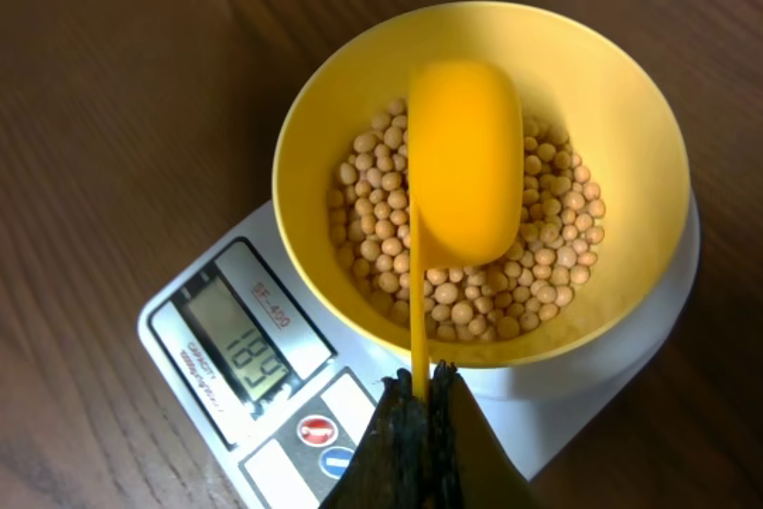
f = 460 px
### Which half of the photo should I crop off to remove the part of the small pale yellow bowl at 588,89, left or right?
Right

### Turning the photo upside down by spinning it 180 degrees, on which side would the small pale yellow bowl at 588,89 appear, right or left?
Left

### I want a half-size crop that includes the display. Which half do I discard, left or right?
Right

